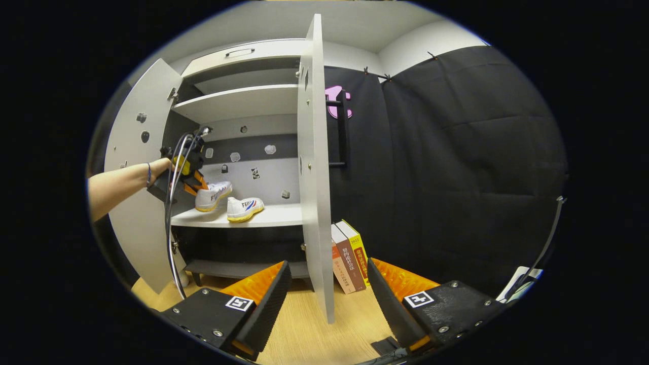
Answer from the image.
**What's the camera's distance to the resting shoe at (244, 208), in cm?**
around 39.4 centimetres

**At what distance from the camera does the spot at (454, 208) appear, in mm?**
around 660 millimetres

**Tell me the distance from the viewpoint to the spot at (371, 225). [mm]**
around 1018 millimetres

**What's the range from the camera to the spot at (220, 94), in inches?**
around 14.2 inches

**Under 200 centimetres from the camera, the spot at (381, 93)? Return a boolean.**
true

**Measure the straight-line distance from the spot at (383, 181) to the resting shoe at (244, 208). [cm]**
around 87.1 centimetres

